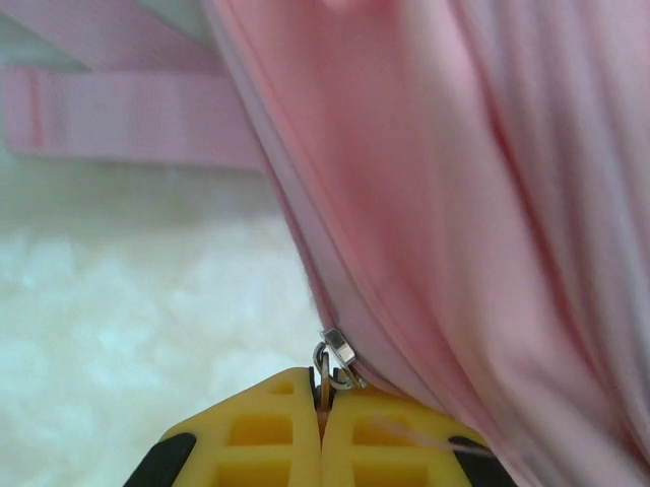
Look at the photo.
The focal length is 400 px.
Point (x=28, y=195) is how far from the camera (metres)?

Roughly 0.132m.

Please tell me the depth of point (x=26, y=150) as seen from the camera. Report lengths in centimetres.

12.7cm from the camera.

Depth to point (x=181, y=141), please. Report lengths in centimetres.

Around 12.8cm.

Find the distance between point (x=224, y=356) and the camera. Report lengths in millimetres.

I'd estimate 147mm.

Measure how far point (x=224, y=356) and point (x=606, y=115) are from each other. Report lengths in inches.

Just about 5.9in.

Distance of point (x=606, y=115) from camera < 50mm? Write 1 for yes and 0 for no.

0

